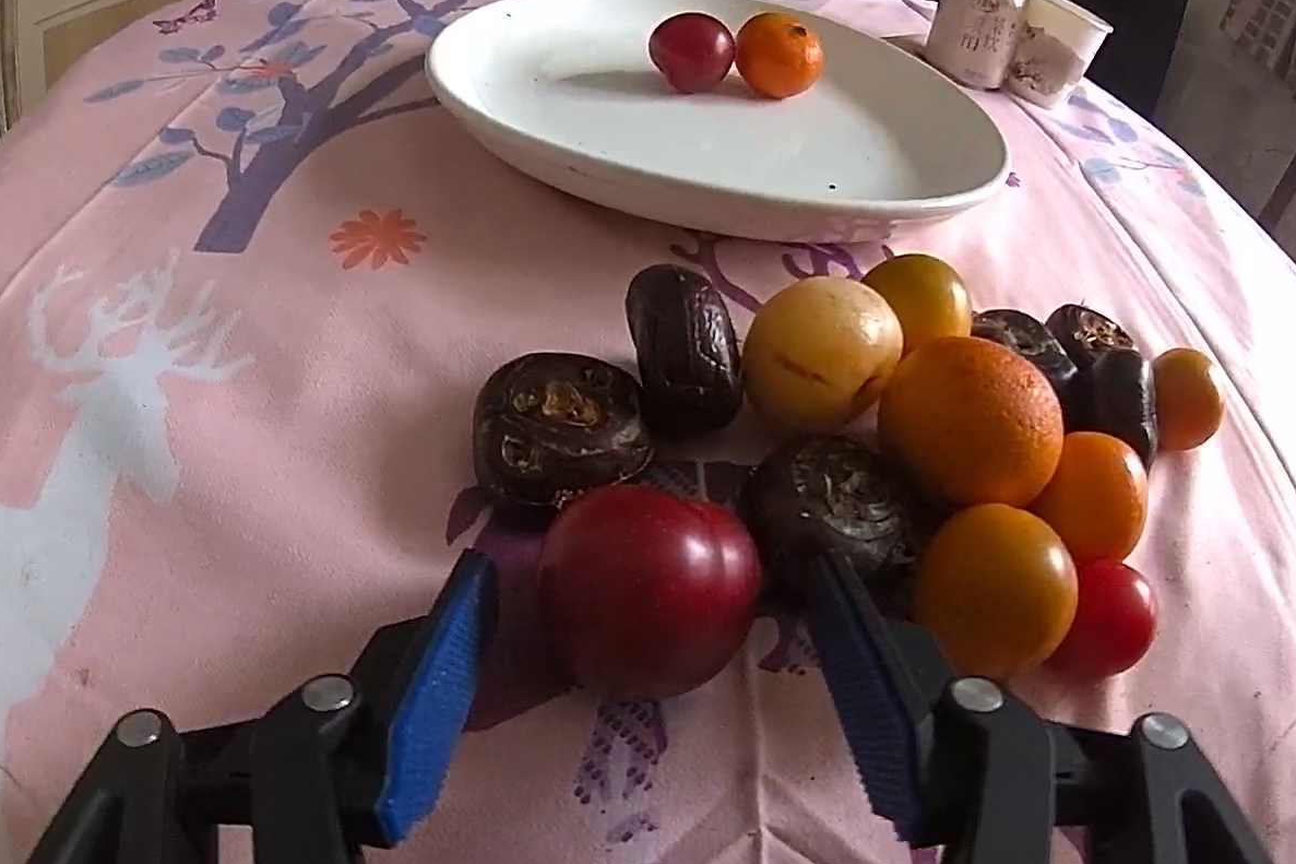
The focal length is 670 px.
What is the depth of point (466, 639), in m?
0.100
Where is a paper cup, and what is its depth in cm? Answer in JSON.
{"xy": [1062, 36], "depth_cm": 36.6}
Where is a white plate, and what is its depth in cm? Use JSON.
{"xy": [547, 75], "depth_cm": 29.6}
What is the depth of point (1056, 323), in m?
0.201
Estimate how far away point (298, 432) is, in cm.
15.4
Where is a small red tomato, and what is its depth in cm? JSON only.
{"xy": [650, 583], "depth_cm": 10.4}
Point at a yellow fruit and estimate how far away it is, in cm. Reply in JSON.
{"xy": [825, 346], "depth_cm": 14.7}
